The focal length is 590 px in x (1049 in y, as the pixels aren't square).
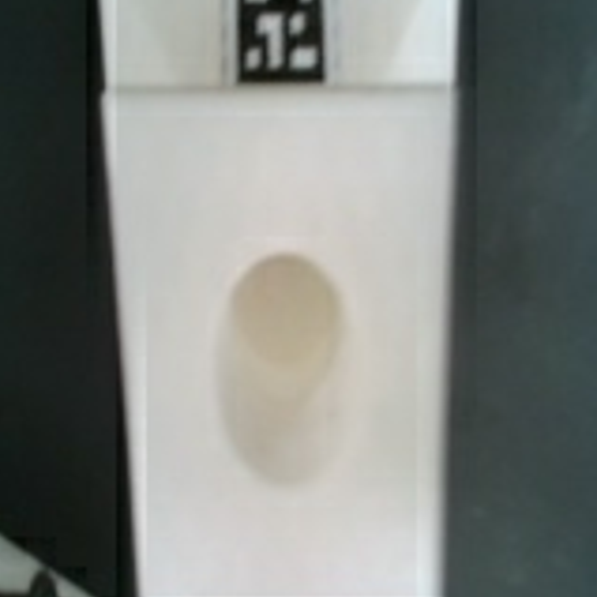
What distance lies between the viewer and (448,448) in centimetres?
17.3

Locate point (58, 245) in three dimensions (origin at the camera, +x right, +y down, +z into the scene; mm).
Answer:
(-65, -8, 162)

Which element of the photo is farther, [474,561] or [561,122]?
[474,561]

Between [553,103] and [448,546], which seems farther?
[448,546]

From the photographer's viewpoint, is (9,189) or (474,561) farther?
(474,561)

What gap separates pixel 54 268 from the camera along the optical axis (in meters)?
0.16

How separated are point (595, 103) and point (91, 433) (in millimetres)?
147

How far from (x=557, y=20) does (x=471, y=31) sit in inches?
0.86

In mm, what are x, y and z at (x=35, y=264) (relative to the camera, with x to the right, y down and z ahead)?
(-72, -5, 163)

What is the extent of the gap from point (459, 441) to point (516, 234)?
0.122ft

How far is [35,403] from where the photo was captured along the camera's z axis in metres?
0.17

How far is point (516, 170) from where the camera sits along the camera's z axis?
15.9 cm

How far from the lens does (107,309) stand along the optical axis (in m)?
0.17

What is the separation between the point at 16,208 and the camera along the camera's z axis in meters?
0.16

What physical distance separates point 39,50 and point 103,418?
59mm

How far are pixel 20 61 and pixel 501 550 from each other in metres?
0.16

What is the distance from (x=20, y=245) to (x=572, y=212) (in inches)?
5.90

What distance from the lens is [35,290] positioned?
164mm

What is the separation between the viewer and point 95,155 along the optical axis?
6.21 inches

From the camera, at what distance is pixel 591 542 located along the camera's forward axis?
0.18m

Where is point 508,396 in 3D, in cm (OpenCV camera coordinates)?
(6.1, 1.6, 17.1)
